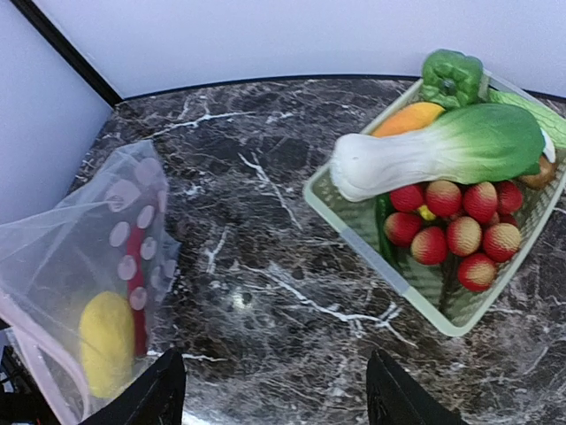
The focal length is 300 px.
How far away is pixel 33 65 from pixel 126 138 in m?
0.33

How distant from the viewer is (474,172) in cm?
23.3

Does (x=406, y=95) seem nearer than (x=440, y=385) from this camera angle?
No

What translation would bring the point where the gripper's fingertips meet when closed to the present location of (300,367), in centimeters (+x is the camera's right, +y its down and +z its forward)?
(2.8, 12.0, 21.3)

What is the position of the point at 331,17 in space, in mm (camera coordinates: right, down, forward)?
(88, -306, 402)

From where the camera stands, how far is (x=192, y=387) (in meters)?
0.33

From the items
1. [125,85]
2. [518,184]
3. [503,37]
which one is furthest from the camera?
[125,85]

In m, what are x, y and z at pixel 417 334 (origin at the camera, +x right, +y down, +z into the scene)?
(0.153, 0.129, 0.282)

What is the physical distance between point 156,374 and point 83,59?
0.83 meters

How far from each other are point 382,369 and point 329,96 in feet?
1.50

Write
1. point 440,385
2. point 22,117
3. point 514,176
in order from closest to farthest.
point 514,176, point 440,385, point 22,117

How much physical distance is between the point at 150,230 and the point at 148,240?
1.2 cm

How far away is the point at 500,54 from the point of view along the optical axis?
34.0cm

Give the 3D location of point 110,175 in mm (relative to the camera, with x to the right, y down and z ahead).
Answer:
(-169, -38, 280)

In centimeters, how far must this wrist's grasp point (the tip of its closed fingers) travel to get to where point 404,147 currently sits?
20.1

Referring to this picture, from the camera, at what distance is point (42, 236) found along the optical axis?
18.2 cm

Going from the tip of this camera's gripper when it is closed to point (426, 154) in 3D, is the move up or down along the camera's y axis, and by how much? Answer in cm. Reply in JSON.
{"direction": "up", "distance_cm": 10.1}

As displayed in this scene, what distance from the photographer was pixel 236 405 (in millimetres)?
306

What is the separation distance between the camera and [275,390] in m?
0.30

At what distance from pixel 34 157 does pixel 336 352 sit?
2.438ft

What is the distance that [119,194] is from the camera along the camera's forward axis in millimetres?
273

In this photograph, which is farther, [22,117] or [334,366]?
[22,117]

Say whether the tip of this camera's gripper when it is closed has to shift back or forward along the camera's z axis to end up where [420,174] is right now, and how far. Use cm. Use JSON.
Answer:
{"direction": "forward", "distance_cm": 14.3}

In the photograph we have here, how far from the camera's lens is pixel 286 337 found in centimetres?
32.6

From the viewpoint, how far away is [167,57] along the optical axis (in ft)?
1.85

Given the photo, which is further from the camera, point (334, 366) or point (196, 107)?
point (196, 107)

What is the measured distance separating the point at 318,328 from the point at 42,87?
30.80 inches
